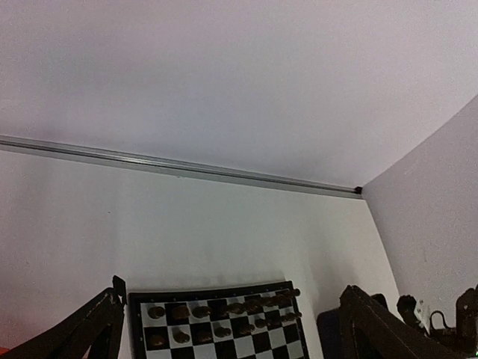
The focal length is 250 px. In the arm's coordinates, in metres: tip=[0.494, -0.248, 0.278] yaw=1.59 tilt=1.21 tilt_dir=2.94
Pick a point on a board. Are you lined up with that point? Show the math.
Board: at (278, 340)
Going straight down, the gripper lands at: (126, 331)
Offset right in the image ≈ 0.231 m
Offset up in the image ≈ 0.003 m
Image right, in the arm's axes = (cos(yaw), sin(yaw)) = (cos(1.59), sin(1.59)) = (-0.019, 1.000)
Image up, in the arm's axes = (-sin(yaw), cos(yaw)) = (-1.000, -0.019)
Move = offset right × image right + offset up × image up = 0.231 × (-0.019, 1.000) + 0.003 × (-1.000, -0.019) = (-0.007, 0.231) m
New position = tip + move = (0.494, -0.248) + (-0.007, 0.231) = (0.487, -0.017) m
Length of the move = √((-0.007)² + 0.231²) = 0.231 m
Lined up (within 0.02 m)? 0.231 ≥ 0.02, so no
